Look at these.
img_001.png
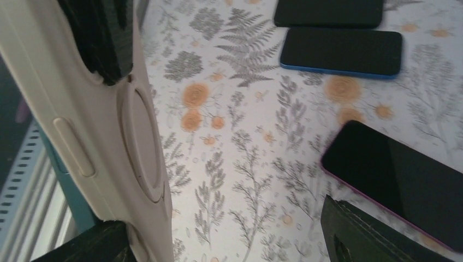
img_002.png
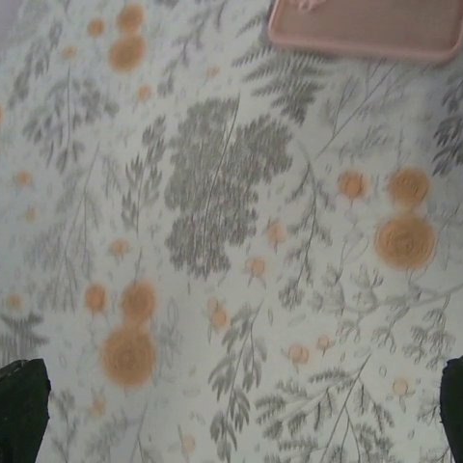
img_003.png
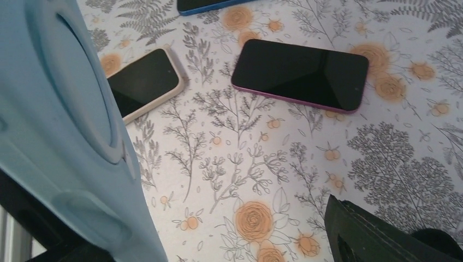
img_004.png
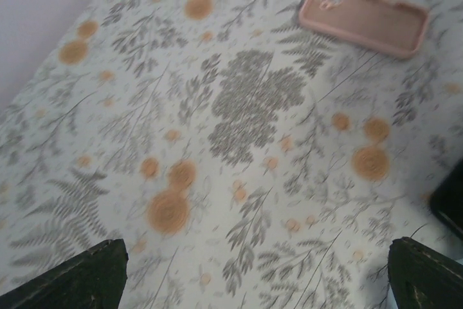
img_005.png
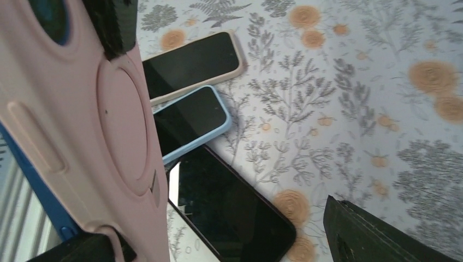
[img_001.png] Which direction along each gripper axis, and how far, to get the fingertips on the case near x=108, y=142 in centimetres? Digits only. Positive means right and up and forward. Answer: [-3.7, 4.0, -1.3]
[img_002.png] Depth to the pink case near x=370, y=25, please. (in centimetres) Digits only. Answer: 33.7
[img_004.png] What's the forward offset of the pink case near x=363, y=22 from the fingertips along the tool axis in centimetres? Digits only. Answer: 32.1
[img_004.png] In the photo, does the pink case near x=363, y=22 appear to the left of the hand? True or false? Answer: false
